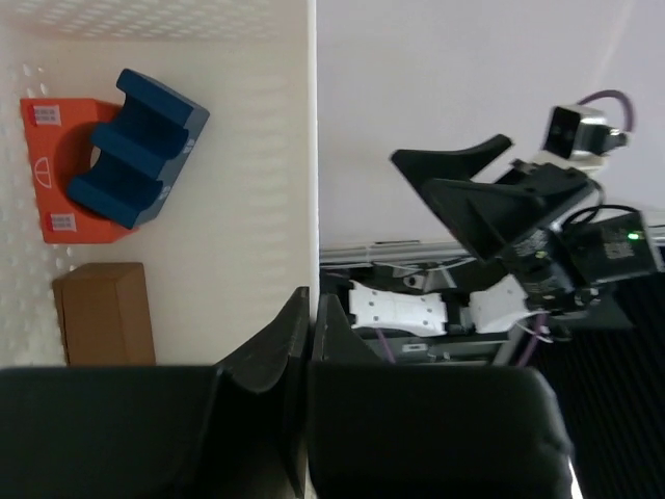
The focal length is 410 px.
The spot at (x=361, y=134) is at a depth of 67.8 centimeters.
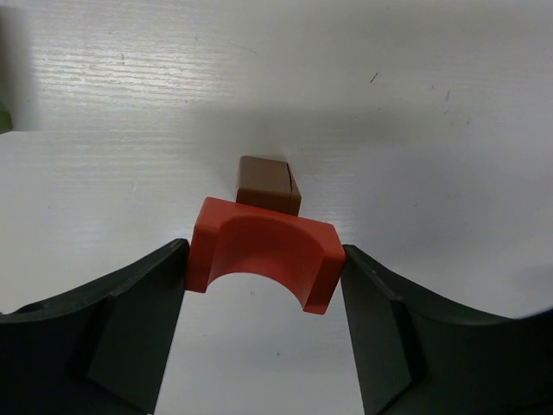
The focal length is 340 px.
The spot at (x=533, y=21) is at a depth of 18.6 centimeters.
